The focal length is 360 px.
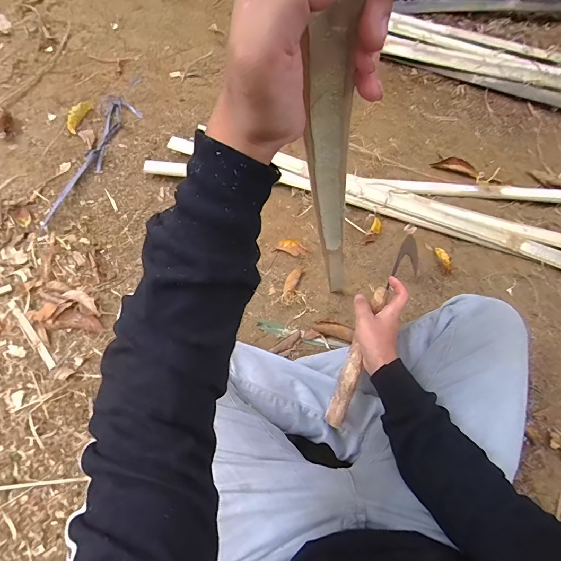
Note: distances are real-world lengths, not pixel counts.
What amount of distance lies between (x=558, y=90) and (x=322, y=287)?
725mm

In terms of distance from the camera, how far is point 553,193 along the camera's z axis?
28.85 inches

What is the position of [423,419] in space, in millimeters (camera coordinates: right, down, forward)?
(180, 174, 449)

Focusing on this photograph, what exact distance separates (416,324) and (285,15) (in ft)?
1.64

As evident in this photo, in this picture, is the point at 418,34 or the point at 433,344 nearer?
the point at 433,344

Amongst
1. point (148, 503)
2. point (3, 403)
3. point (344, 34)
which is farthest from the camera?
point (3, 403)

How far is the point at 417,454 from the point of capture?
432mm

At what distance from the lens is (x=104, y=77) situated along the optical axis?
100.2 cm

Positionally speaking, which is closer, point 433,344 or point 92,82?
point 433,344

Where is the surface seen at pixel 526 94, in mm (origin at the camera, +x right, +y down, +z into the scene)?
(591, -446, 861)

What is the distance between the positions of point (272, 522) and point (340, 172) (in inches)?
16.12

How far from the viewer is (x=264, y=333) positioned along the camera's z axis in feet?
2.37

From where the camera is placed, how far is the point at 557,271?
69.4 centimetres

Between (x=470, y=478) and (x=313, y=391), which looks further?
(x=313, y=391)

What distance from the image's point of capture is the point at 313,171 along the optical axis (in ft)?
0.98

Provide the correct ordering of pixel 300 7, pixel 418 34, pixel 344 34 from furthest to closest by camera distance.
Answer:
pixel 418 34
pixel 344 34
pixel 300 7

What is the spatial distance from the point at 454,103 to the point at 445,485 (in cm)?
89.5

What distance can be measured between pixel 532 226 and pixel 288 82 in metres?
0.76

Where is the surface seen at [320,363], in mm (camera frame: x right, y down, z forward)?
(74, 153, 661)

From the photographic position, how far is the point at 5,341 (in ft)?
2.28

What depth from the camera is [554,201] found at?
0.74 m

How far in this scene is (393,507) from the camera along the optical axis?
1.417ft

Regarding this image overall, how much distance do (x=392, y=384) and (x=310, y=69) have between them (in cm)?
39.8
